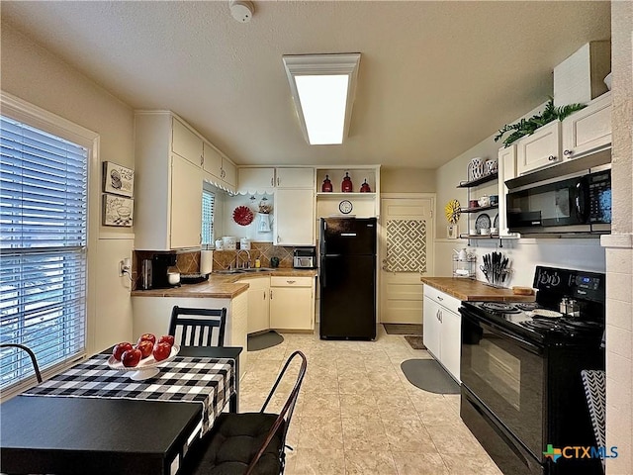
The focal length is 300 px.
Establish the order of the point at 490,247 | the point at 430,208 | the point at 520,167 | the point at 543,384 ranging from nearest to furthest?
the point at 543,384 → the point at 520,167 → the point at 490,247 → the point at 430,208

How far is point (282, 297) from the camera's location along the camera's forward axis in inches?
170

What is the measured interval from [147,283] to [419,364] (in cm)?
287

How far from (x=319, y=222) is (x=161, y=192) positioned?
2281 millimetres

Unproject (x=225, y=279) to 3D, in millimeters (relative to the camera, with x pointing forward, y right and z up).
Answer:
(3514, -1060, -487)

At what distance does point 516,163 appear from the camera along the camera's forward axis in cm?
225

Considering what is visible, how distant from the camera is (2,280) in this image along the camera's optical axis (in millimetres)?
1580

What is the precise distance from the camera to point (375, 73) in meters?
2.01

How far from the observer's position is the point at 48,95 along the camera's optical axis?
71.7 inches

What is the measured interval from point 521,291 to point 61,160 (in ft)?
11.3

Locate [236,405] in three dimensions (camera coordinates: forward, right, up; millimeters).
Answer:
(1811, -475, -1001)

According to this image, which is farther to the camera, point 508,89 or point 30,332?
point 508,89

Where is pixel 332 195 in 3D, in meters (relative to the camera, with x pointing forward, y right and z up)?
(4.71, 0.25, 0.65)

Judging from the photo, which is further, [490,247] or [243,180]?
[243,180]

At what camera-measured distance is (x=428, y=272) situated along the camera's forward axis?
4.84 meters

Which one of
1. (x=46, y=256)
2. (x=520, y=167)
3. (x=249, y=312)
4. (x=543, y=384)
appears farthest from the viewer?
(x=249, y=312)

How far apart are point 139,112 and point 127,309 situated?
171 centimetres

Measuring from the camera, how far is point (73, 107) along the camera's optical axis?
2.01m

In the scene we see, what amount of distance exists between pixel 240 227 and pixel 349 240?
74.6 inches

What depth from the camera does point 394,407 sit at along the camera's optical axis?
2.46m

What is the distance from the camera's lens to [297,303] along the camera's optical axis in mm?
4324

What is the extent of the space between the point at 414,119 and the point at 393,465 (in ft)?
8.82

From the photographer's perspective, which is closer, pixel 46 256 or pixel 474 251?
pixel 46 256
